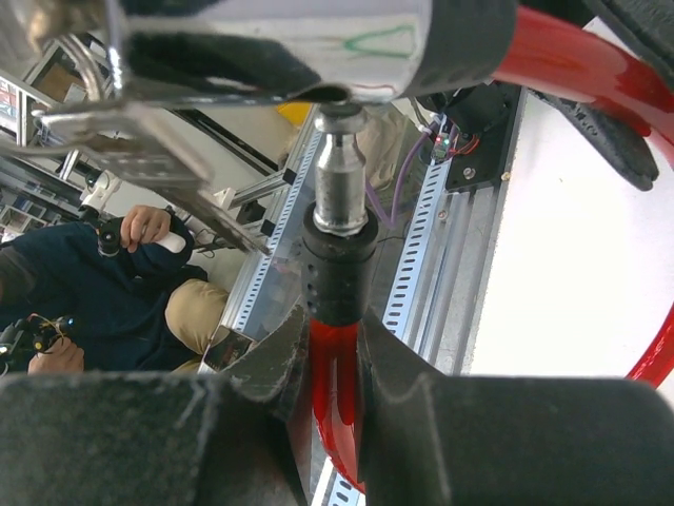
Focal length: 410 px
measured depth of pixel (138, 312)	39.1 inches
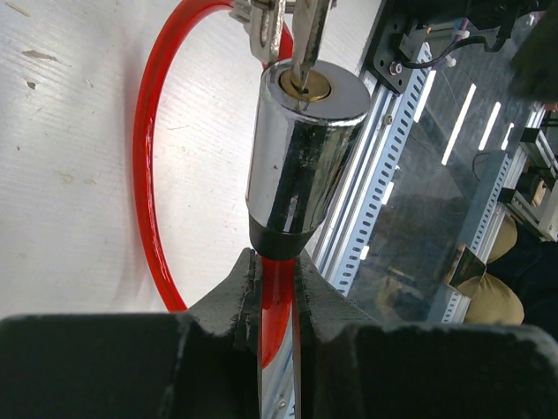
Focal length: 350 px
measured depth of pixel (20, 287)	8.2 inches
